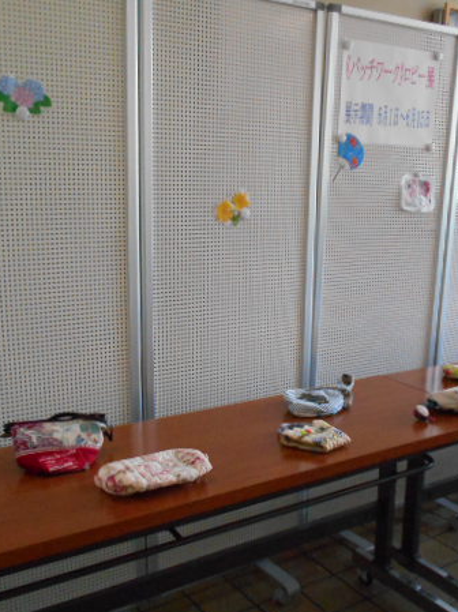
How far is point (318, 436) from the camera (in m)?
1.57
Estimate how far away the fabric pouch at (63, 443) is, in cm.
142.0
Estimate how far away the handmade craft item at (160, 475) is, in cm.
136.1
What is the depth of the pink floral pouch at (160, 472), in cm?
136.1
